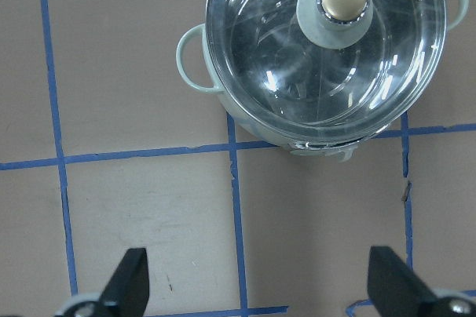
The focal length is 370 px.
Input: Which way and how far, horizontally and vertically, to line the fingers up with the pot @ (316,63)? No need to be exact. Use a full sentence.
Output: To point right at the pot, I need to shift 9 cm to the right and 10 cm up.
Input: Along the gripper's forward direction, how far do the fingertips have left to the pot? No need to be exact. Use a full sentence.
Output: The approach depth from the fingertips to the pot is about 33 cm.
